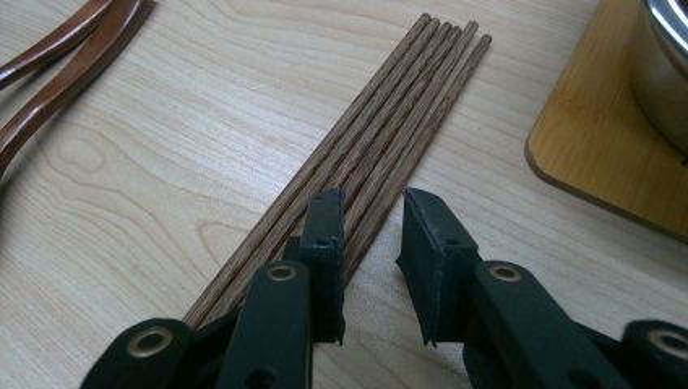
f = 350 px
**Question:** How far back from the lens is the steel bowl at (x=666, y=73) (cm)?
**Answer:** Maybe 10.2 cm.

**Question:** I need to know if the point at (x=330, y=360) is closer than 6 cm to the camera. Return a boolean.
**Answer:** False

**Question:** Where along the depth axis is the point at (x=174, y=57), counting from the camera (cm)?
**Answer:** About 16.1 cm from the camera.

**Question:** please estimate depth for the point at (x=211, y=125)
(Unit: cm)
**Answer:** 14.4 cm or so.

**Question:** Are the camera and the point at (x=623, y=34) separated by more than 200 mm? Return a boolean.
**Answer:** False

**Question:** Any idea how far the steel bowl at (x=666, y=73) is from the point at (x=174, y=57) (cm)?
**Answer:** It's about 18.3 cm.

